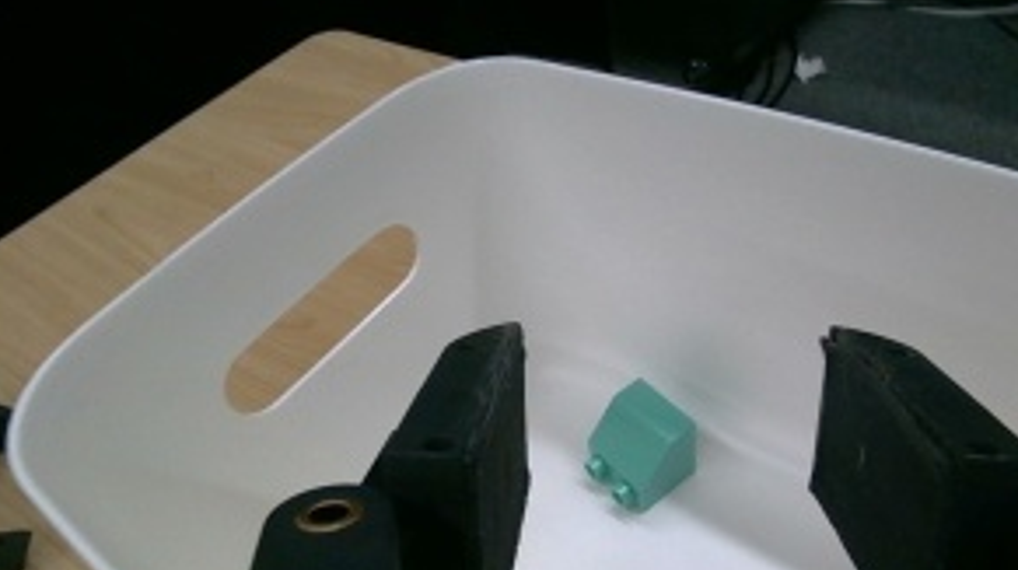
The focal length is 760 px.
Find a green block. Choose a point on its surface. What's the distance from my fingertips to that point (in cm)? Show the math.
Where the fingertips would meet: at (670, 407), depth ~ 11.2 cm
Green block: at (641, 445), depth ~ 28.4 cm
Forward = object depth - fingertip depth = 28.4 - 11.2 = 17.2 cm
Right of the fingertips ~ 0.3 cm
Down from the fingertips ~ 2.4 cm
Distance = sqrt(forward**2 + right**2 + down**2) = sqrt(17.2**2 + 0.3**2 + 2.4**2) = 17.4 cm
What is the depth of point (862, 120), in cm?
151.9
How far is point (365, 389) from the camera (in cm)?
27.0
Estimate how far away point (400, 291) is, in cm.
27.1
